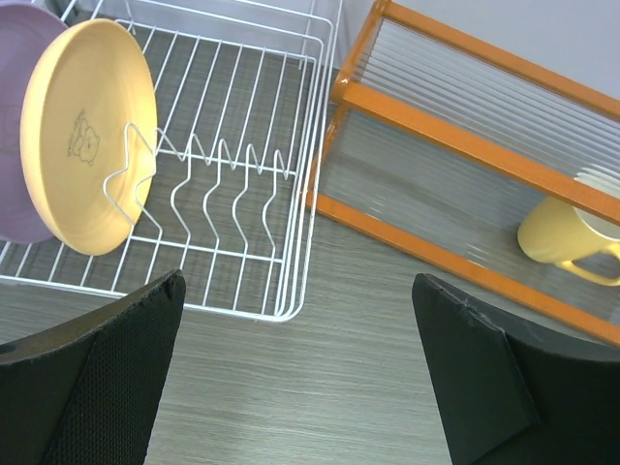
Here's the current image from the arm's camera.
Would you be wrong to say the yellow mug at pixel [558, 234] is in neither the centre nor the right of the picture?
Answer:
Yes.
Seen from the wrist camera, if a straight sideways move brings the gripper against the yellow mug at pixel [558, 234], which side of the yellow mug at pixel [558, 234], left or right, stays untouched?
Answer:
Right.
